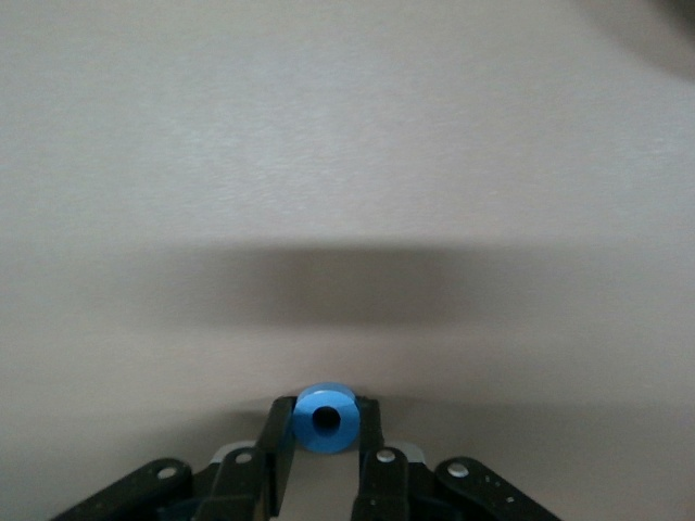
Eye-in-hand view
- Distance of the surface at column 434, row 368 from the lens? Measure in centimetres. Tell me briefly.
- Approximately 15.6 centimeters.
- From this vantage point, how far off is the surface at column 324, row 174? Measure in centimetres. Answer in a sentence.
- The surface at column 324, row 174 sits about 14.6 centimeters away.
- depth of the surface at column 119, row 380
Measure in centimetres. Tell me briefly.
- Looks like 15.2 centimeters.
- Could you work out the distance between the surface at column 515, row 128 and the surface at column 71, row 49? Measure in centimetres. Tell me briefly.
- Around 15.2 centimeters, point to point.
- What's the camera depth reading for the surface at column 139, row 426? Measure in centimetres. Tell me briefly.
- About 15.4 centimeters.
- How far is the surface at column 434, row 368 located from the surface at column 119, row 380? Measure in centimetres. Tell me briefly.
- About 11.5 centimeters.
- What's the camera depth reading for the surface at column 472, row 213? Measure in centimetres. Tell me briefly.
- 14.9 centimeters from the camera.
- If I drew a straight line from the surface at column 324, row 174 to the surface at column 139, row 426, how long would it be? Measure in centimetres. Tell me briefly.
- approx 11.4 centimeters
